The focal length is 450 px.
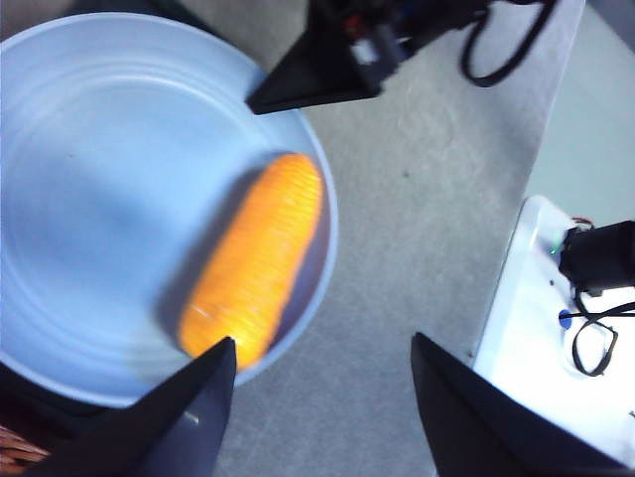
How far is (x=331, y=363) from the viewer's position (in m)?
0.333

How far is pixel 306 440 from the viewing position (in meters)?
0.314

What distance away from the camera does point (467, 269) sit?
0.409 metres

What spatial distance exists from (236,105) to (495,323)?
11.38 inches

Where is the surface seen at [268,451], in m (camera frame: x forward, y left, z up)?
(0.301, 0.038, -0.141)

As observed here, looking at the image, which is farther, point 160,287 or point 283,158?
point 283,158

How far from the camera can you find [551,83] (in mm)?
520

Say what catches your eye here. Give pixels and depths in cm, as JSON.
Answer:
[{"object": "plate", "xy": [100, 189], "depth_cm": 26.1}, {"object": "corn", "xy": [253, 259], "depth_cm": 25.8}]

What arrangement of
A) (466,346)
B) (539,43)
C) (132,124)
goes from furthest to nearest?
1. (539,43)
2. (466,346)
3. (132,124)

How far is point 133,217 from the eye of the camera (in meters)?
0.265

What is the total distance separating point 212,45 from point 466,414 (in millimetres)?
276

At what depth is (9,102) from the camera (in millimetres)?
240

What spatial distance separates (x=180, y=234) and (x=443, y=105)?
28.8 cm

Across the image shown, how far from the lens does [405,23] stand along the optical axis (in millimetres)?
244

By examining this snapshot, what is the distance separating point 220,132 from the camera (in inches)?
12.01

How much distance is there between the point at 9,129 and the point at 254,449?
23.9cm

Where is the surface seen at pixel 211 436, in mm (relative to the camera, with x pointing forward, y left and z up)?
(103, 26, -45)

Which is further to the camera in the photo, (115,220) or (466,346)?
(466,346)
